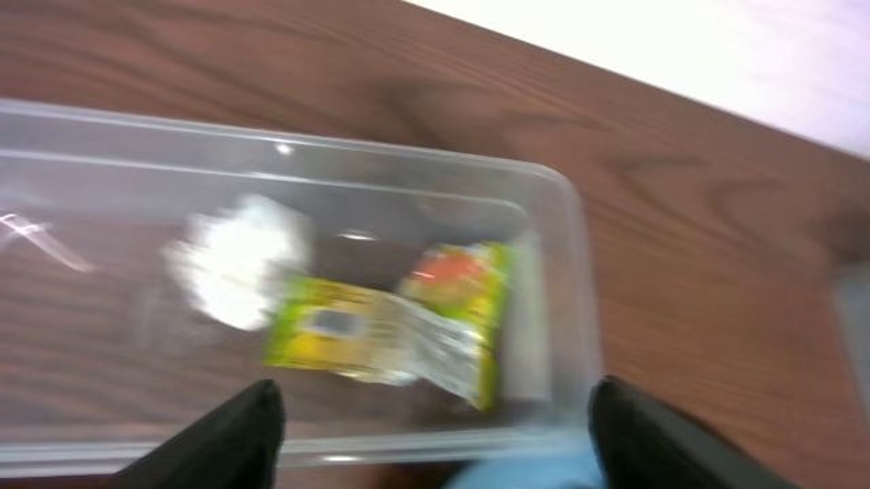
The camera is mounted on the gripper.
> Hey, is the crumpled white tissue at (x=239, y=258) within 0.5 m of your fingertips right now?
Yes
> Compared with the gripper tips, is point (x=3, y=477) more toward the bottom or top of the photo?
Bottom
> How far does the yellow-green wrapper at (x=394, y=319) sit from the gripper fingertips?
Roughly 0.161 m
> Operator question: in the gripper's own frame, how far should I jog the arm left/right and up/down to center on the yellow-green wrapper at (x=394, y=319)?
0.024 m to the left; 0.078 m down
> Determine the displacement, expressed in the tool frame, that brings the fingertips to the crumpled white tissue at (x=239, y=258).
0.112 m to the left; 0.045 m down; 0.150 m forward
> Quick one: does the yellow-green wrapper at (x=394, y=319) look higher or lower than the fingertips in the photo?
Higher
